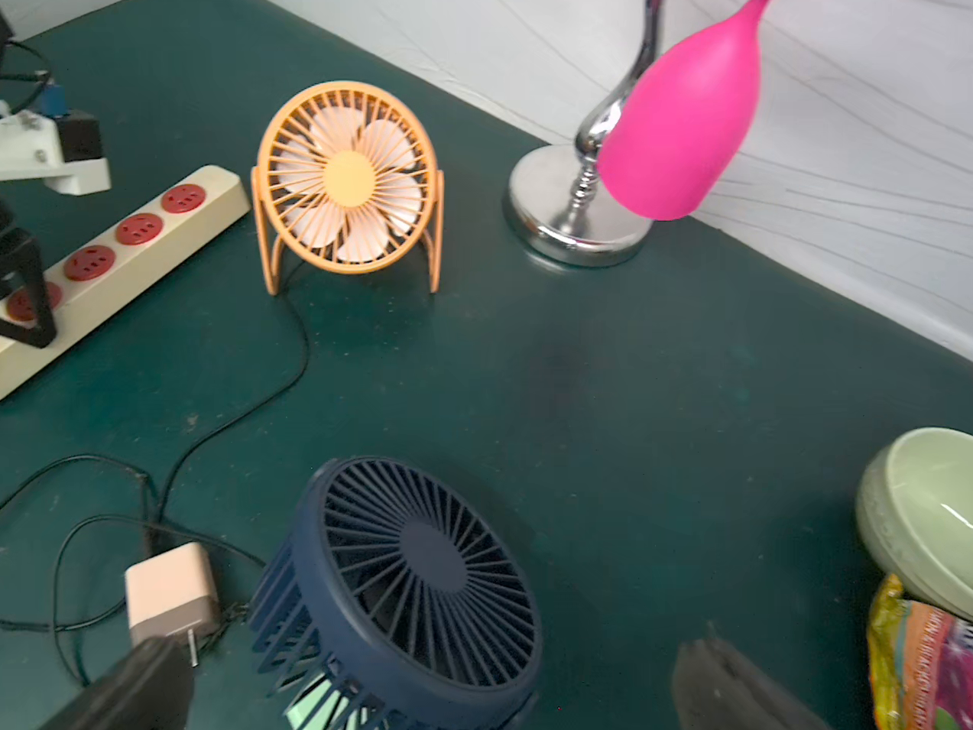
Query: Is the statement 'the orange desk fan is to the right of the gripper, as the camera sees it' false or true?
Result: false
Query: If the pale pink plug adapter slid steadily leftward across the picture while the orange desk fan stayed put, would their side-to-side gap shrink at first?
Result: no
